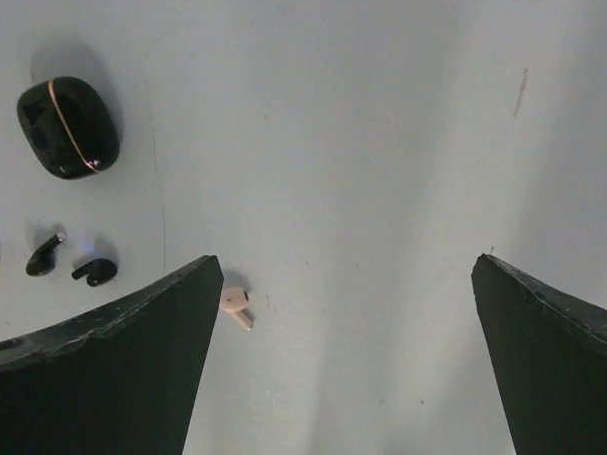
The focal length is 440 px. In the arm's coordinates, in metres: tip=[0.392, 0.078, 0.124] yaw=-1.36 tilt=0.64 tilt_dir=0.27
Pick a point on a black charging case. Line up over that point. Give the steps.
Black charging case: pixel (63, 114)
Going straight down, the gripper lands at: (356, 198)
Error right in the picture ≈ -0.152 m
Error up in the picture ≈ 0.049 m
Picture right, in the arm's axes = (cos(yaw), sin(yaw)) = (cos(-1.36), sin(-1.36)) = (0.209, -0.978)
Picture up, in the arm's axes = (-sin(yaw), cos(yaw)) = (0.978, 0.209)
Move = error right × picture right + error up × picture up = -0.152 × (0.209, -0.978) + 0.049 × (0.978, 0.209) = (0.016, 0.159) m
Goal = tip + move = (0.392, 0.078) + (0.016, 0.159) = (0.408, 0.237) m
Length of the move = √(0.016² + 0.159²) = 0.160 m
Already lined up (within 0.02 m)? 0.160 ≥ 0.02, so no
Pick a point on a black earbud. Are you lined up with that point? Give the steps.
Black earbud: pixel (42, 260)
Going straight down, the gripper lands at: (356, 198)
Error right in the picture ≈ -0.196 m
Error up in the picture ≈ -0.040 m
Picture right, in the arm's axes = (cos(yaw), sin(yaw)) = (cos(-1.36), sin(-1.36)) = (0.209, -0.978)
Picture up, in the arm's axes = (-sin(yaw), cos(yaw)) = (0.978, 0.209)
Move = error right × picture right + error up × picture up = -0.196 × (0.209, -0.978) + (-0.040) × (0.978, 0.209) = (-0.080, 0.183) m
Goal = tip + move = (0.392, 0.078) + (-0.080, 0.183) = (0.312, 0.261) m
Length of the move = √((-0.080)² + 0.183²) = 0.200 m
Lined up (within 0.02 m)? 0.200 ≥ 0.02, so no
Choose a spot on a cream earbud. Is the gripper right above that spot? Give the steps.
Cream earbud: pixel (235, 298)
Going straight down, the gripper lands at: (356, 198)
Error right in the picture ≈ -0.075 m
Error up in the picture ≈ -0.065 m
Picture right, in the arm's axes = (cos(yaw), sin(yaw)) = (cos(-1.36), sin(-1.36)) = (0.209, -0.978)
Picture up, in the arm's axes = (-sin(yaw), cos(yaw)) = (0.978, 0.209)
Move = error right × picture right + error up × picture up = -0.075 × (0.209, -0.978) + (-0.065) × (0.978, 0.209) = (-0.079, 0.060) m
Goal = tip + move = (0.392, 0.078) + (-0.079, 0.060) = (0.313, 0.138) m
Length of the move = √((-0.079)² + 0.060²) = 0.099 m
Lined up (within 0.02 m)? 0.099 ≥ 0.02, so no
